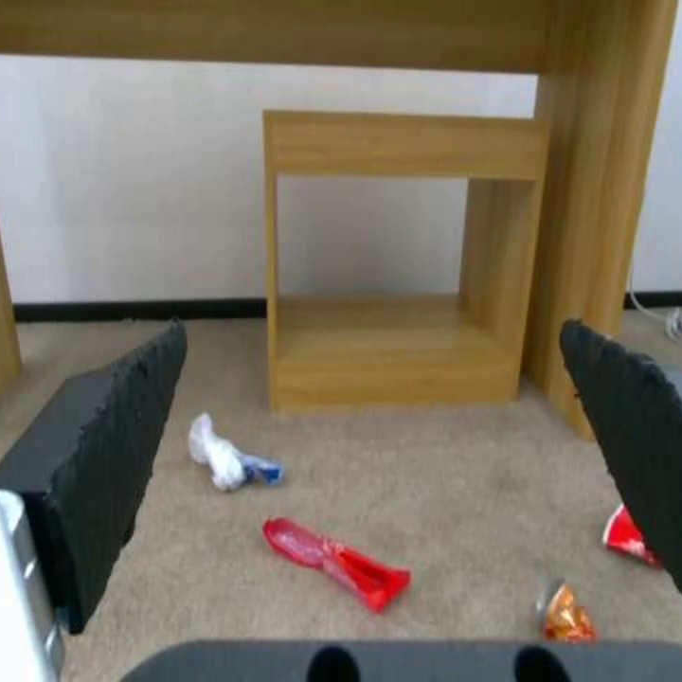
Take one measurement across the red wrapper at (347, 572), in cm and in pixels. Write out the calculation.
Real size ≈ 21.5 cm
Edges: (264, 538), (400, 594)
Size in pixels = √((400 − 264)² + (594 − 538)²) = 147 px
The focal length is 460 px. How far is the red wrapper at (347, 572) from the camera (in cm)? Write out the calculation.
Distance from the camera = focal length × real size / size in pixels = 460 × 21.5 / 147 = 67.3 cm
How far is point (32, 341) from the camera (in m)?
1.286
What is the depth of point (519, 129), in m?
0.944
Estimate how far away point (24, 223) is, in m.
1.325
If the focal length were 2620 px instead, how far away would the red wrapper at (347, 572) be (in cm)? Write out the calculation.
Distance from the camera = focal length × real size / size in pixels = 2620 × 21.5 / 147 = 383.2 cm
